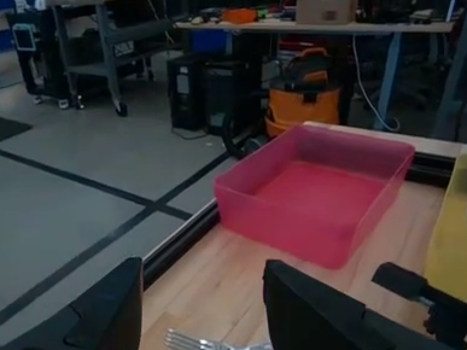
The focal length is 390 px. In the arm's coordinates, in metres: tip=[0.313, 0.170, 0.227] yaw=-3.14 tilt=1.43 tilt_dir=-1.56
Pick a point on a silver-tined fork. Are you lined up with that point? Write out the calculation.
Silver-tined fork: pixel (208, 349)
Going straight down, the gripper lands: below the image
Error right in the image: about 0.003 m
Error up in the image: about 0.178 m
Image right, in the arm's axes = (cos(yaw), sin(yaw)) = (cos(-3.14), sin(-3.14)) = (-1.000, -0.002)
Image up, in the arm's axes = (-sin(yaw), cos(yaw)) = (0.002, -1.000)
Move = error right * image right + error up * image up = 0.003 * (-1.000, -0.002) + 0.178 * (0.002, -1.000) = (-0.003, -0.178) m
Target = tip + move = (0.313, 0.170) + (-0.003, -0.178) = (0.310, -0.008) m
Length of the move = sqrt((-0.003)^2 + (-0.178)^2) = 0.178 m
Lined up (within 0.02 m)? 0.178 >= 0.02, so no
